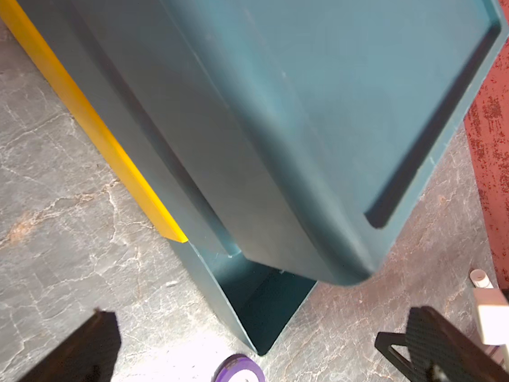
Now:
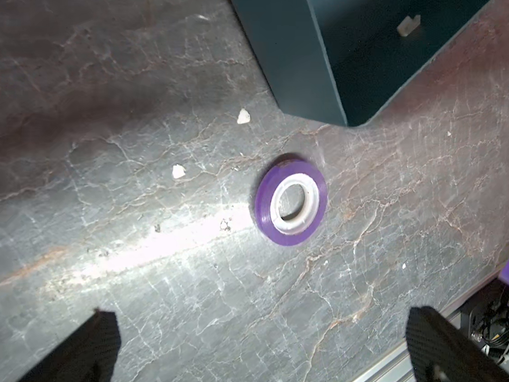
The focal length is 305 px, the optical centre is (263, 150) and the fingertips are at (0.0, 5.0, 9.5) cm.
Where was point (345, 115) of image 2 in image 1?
[253, 344]
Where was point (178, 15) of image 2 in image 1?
[156, 287]
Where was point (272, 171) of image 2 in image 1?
[224, 370]
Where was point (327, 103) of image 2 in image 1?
[245, 338]
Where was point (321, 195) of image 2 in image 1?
out of view
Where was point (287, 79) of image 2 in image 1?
[221, 310]
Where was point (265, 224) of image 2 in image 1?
out of view
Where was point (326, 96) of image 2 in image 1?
[240, 330]
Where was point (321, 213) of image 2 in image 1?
out of view
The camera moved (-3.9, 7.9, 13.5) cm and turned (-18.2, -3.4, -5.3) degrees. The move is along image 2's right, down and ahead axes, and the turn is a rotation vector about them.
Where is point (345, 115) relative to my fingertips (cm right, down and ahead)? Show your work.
Same point in image 1: (253, 344)
Lens distortion: small, but non-square pixels can throw off triangulation
Depth by eye ≈ 15.3 cm
Right of the camera = (x - centre x) · depth / focal length = (345 - 263) · 15.3 / 305 = 4.1 cm
Down from the camera = (y - centre y) · depth / focal length = (115 - 150) · 15.3 / 305 = -1.8 cm
Offset = (right, down, depth) - fingertips = (4.1, -1.8, 15.3) - (0.0, 5.0, 9.5) = (4.1, -6.8, 5.8) cm
Between the fingers? no
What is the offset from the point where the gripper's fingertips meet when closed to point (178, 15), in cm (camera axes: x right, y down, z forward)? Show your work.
Same point in image 1: (156, 287)
Lens distortion: small, but non-square pixels can throw off triangulation
Depth by eye ≈ 15.7 cm
Right of the camera ≈ -4.4 cm
Down from the camera ≈ -6.5 cm
Offset = (right, down, depth) - fingertips = (-4.4, -6.5, 15.7) - (0.0, 5.0, 9.5) = (-4.4, -11.5, 6.2) cm
Between the fingers? no
